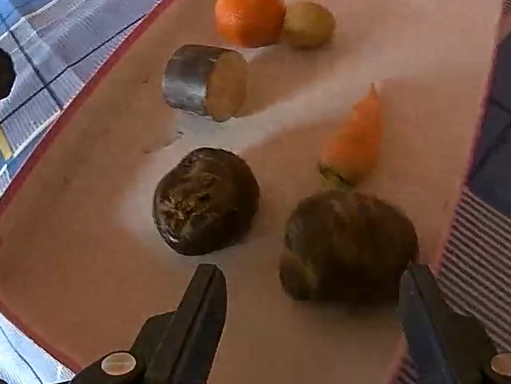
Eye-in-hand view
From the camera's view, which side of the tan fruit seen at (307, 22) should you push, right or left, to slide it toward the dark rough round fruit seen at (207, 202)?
right

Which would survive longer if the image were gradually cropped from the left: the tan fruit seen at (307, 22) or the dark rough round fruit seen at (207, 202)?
the tan fruit

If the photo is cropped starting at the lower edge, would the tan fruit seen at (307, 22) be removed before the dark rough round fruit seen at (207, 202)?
no

